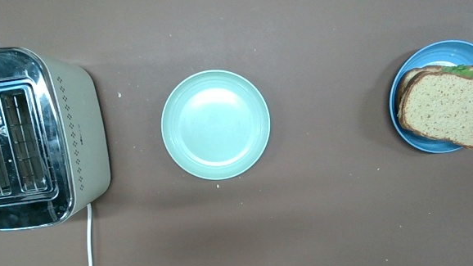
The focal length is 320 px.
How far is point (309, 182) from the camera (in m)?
0.621
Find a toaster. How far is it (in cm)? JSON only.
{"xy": [29, 147], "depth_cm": 44.0}
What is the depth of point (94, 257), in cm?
65.1
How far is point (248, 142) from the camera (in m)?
0.597
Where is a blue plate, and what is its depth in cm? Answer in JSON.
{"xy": [452, 52], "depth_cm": 57.6}
